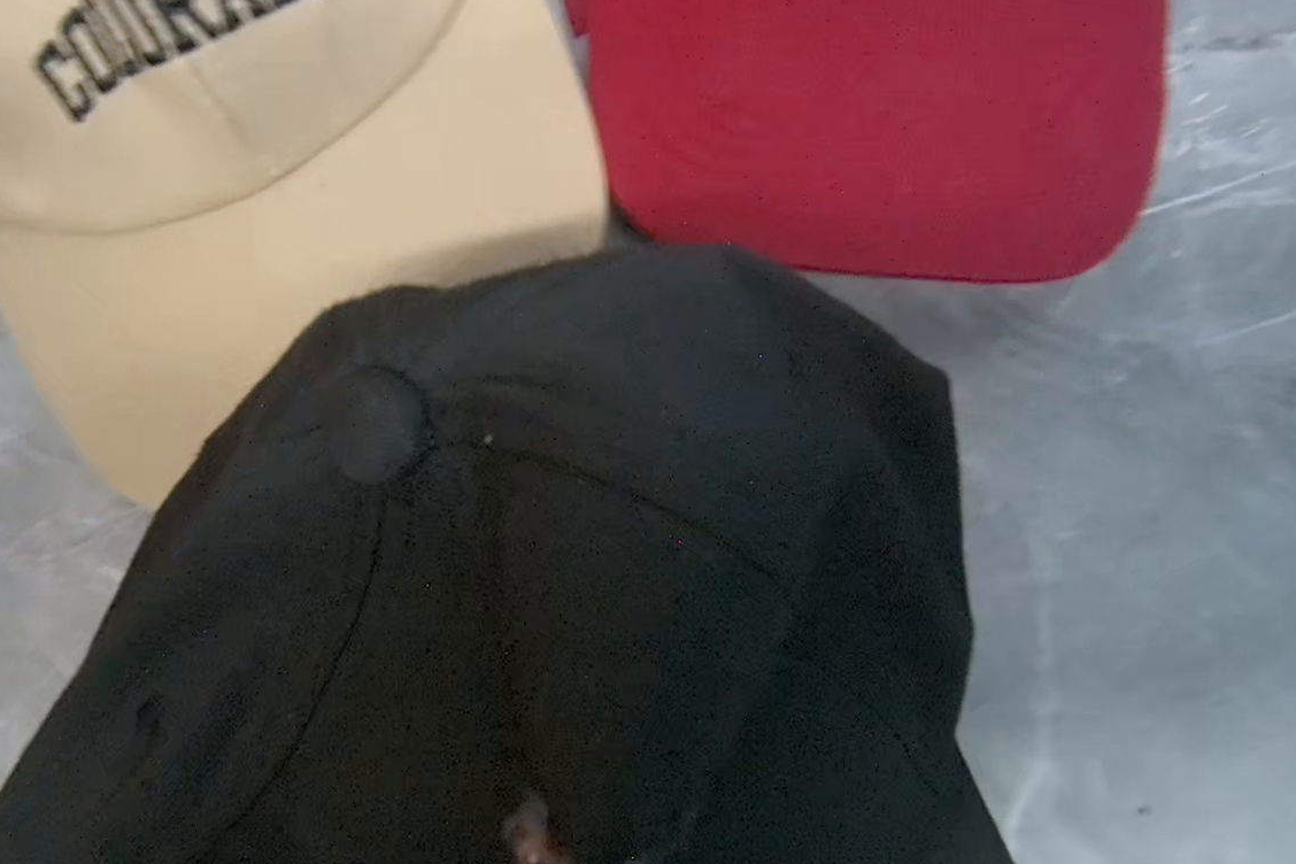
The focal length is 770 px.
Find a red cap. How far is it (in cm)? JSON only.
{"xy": [871, 6], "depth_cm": 19.1}
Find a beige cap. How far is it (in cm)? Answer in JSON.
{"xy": [198, 35], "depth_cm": 17.5}
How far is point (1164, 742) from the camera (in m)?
0.187
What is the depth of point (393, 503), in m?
0.119
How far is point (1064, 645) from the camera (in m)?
0.194
